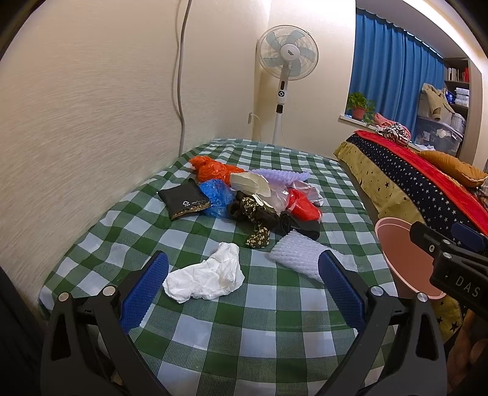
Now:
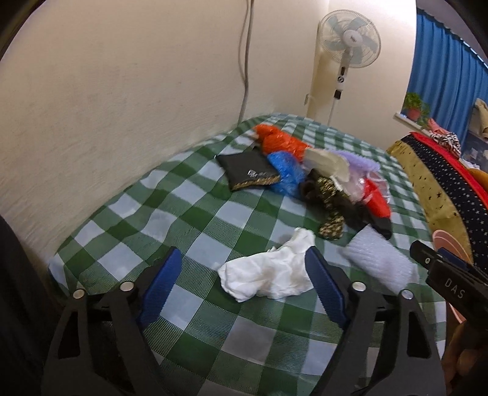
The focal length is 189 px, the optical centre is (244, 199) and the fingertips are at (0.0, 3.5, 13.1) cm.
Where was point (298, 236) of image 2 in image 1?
[220, 248]
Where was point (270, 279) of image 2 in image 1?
[201, 284]
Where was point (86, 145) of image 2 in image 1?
[55, 196]
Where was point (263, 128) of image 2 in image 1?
[198, 160]
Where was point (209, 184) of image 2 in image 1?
[153, 217]
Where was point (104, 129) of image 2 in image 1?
[67, 182]
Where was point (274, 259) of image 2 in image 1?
[202, 268]
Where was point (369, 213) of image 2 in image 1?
[293, 220]
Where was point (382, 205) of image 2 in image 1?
[309, 209]
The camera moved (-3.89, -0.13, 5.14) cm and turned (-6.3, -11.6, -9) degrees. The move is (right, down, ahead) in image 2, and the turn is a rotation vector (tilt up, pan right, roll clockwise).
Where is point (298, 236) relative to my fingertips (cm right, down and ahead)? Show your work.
Same point in image 1: (220, 248)
Lens distortion: too large to triangulate
Depth by eye ≈ 16.0 cm
Right of the camera ≈ 4.8 cm
Down from the camera ≈ 3.3 cm
From the fingertips = (right, down, depth) - fingertips = (4.8, 3.3, 16.0) - (0.0, 3.5, 13.1) = (4.8, -0.2, 2.9) cm
Between the fingers? no
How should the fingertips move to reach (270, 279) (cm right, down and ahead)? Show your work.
Same point in image 1: (201, 284)
Lens distortion: too large to triangulate
Depth by eye ≈ 14.0 cm
Right of the camera ≈ 2.1 cm
Down from the camera ≈ 6.4 cm
From the fingertips = (right, down, depth) - fingertips = (2.1, 6.4, 14.0) - (0.0, 3.5, 13.1) = (2.1, 2.9, 0.9) cm
Between the fingers? no
